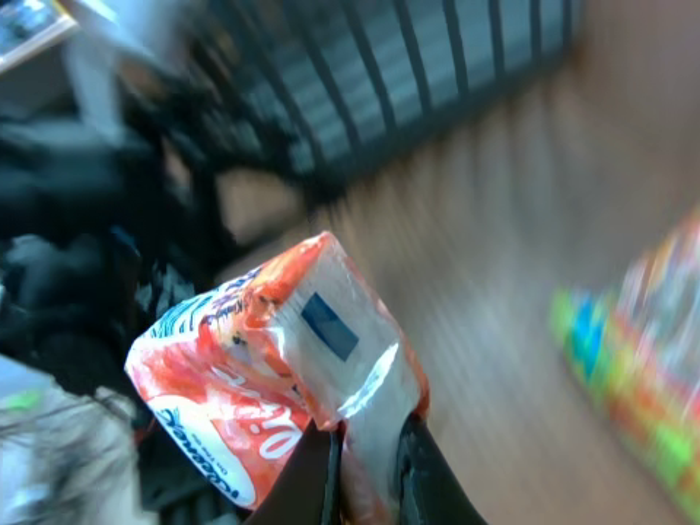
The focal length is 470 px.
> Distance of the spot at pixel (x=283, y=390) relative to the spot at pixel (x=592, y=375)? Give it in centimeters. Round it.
roughly 25 centimeters
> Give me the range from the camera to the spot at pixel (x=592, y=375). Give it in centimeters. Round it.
27 centimeters or so.
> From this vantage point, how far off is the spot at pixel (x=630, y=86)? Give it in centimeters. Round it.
35 centimeters, roughly.
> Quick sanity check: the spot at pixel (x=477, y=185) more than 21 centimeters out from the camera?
yep
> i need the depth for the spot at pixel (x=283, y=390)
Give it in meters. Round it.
About 0.08 meters.
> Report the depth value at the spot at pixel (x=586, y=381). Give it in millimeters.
I'd estimate 268 millimeters.
